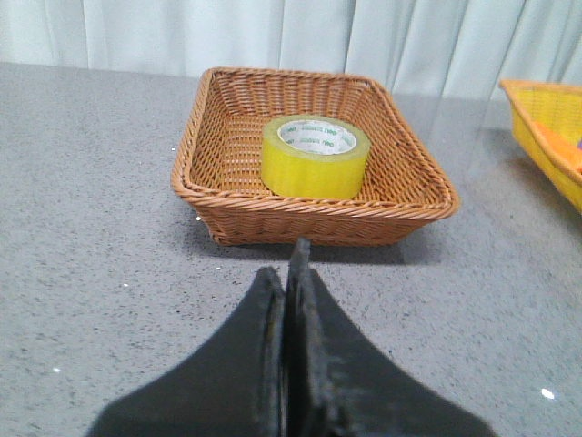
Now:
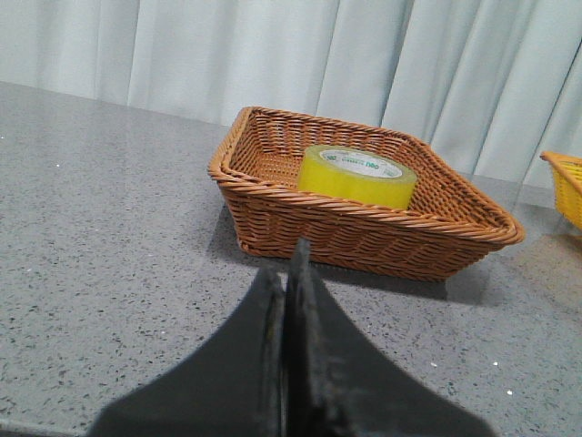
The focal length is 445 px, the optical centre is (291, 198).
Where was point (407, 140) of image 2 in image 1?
[369, 85]
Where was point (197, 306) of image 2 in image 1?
[178, 310]
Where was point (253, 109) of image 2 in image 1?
[213, 72]
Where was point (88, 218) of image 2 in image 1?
[72, 228]
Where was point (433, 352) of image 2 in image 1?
[378, 322]
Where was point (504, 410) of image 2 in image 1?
[431, 369]
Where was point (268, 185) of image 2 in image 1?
[226, 195]
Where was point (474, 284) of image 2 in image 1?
[423, 240]
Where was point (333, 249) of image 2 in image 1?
[293, 233]
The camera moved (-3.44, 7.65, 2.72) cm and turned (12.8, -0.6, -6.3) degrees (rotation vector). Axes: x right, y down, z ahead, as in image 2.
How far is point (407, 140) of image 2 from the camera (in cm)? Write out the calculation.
In image 1: (369, 85)
Lens distortion: small
Without the rotation = (369, 85) rotated by (-12.8, 0.6, 6.3) degrees = (378, 196)
Disparity in y = 196 - 140 = 56 px
Pixels from centre = 196 - 198 = -2 px
Depth = (focal length * move down - pixels from centre * move ahead) / disparity = (445 * 7.65 - (-2) * 2.72) / 56 = (3404.25 - (-5.44)) / 56 = 3409.69 / 56 = 60.9 cm
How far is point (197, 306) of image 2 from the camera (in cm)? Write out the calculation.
In image 1: (178, 310)
Lens distortion: small
Without the rotation = (178, 310) rotated by (-12.8, 0.6, 6.3) degrees = (155, 409)
Disparity in y = 409 - 306 = 103 px
Pixels from centre = 409 - 198 = 211 px
Depth = (focal length * move down - pixels from centre * move ahead) / disparity = (445 * 7.65 - 211 * 2.72) / 103 = (3404.25 - 573.92) / 103 = 2830.33 / 103 = 27.5 cm
